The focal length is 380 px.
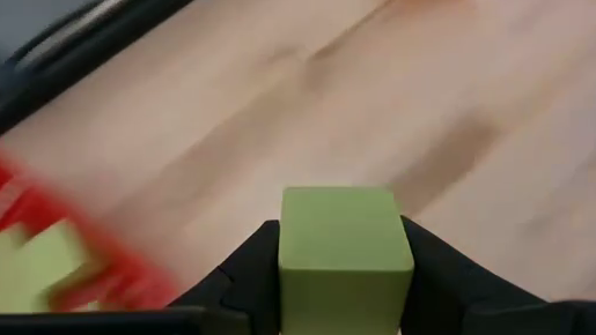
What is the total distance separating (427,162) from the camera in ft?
0.81

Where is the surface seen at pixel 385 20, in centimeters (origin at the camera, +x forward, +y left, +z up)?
(27.6, -6.4, 10.8)

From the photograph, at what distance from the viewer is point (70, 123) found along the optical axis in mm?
262

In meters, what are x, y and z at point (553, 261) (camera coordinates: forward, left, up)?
(0.229, -0.158, -0.058)

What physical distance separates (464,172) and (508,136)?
4.0 centimetres

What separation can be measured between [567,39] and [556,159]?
0.302ft

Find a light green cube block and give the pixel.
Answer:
(340,263)

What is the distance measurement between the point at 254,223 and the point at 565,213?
0.650 ft

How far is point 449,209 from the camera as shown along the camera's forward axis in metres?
0.24

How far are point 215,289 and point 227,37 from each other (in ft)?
0.80

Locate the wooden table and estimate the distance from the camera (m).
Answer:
[500,134], 0.251 m

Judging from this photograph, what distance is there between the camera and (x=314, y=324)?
87 millimetres

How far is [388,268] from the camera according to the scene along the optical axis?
3.10 inches

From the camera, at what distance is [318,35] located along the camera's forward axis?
0.27 m

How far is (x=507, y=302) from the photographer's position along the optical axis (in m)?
0.06

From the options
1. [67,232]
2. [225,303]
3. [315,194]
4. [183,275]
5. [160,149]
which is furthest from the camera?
[160,149]

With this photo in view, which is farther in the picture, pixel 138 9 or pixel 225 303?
pixel 138 9

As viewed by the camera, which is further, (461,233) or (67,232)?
(461,233)

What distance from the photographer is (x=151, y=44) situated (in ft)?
0.91
